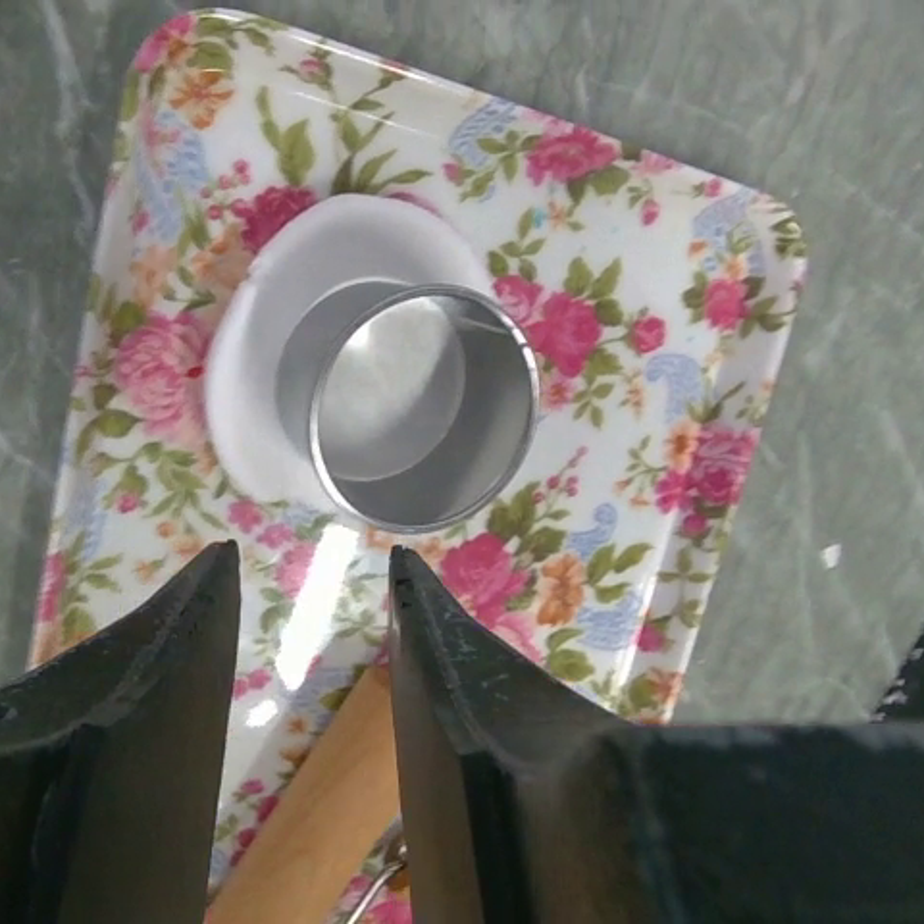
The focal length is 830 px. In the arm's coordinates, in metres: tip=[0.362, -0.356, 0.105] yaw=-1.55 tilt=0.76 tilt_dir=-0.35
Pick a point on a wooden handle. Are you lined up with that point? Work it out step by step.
Wooden handle: pixel (297, 871)
Going straight down, the gripper lands at: (230, 478)
Offset right in the image ≈ 0.016 m
Offset up in the image ≈ -0.114 m
Image right, in the arm's axes = (cos(yaw), sin(yaw)) = (cos(-1.55), sin(-1.55)) = (0.021, -1.000)
Image up, in the arm's axes = (-sin(yaw), cos(yaw)) = (1.000, 0.021)
Move = offset right * image right + offset up * image up = 0.016 * (0.021, -1.000) + (-0.114) * (1.000, 0.021) = (-0.114, -0.018) m
New position = tip + move = (0.362, -0.356) + (-0.114, -0.018) = (0.248, -0.374) m
Length of the move = sqrt((-0.114)^2 + (-0.018)^2) = 0.115 m
Lined up (within 0.02 m)? 0.115 >= 0.02, so no
